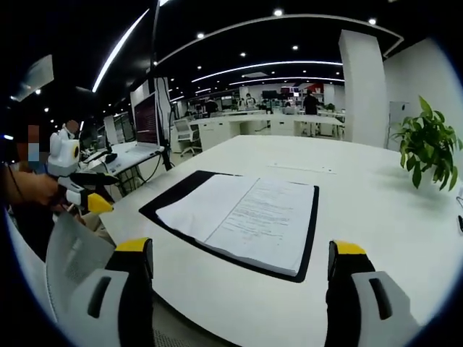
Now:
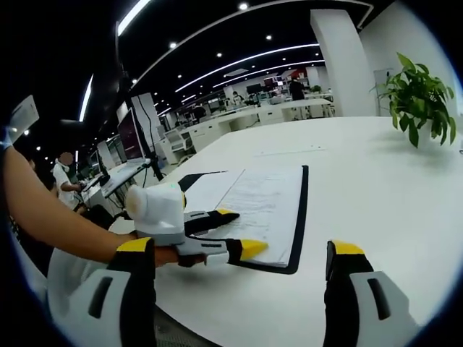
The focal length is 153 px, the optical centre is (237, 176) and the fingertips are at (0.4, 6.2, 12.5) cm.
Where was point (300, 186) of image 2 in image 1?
[311, 204]
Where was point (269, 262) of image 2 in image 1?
[281, 268]
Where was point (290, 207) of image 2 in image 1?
[302, 222]
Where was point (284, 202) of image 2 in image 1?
[297, 217]
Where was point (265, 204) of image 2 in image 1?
[279, 217]
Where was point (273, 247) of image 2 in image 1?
[285, 256]
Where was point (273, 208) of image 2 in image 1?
[286, 221]
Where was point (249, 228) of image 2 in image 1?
[263, 235]
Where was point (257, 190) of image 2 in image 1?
[272, 201]
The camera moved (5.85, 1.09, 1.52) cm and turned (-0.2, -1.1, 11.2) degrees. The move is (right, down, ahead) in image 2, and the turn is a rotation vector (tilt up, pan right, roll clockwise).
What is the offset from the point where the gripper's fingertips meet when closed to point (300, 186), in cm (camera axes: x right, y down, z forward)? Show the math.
In image 1: (311, 204)
Lens distortion: too large to triangulate
Estimated depth ≈ 32.7 cm
Right of the camera ≈ 14.3 cm
Down from the camera ≈ 2.1 cm
Offset = (right, down, depth) − fingertips = (14.3, 2.1, 32.7) − (0.4, 6.2, 12.5) = (13.9, -4.1, 20.2) cm
Between the fingers? no
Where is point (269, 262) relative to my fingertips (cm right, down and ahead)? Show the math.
In image 1: (281, 268)
Lens distortion: too large to triangulate
Estimated depth ≈ 19.2 cm
Right of the camera ≈ 4.6 cm
Down from the camera ≈ 12.2 cm
Offset = (right, down, depth) − fingertips = (4.6, 12.2, 19.2) − (0.4, 6.2, 12.5) = (4.2, 6.0, 6.7) cm
Between the fingers? no
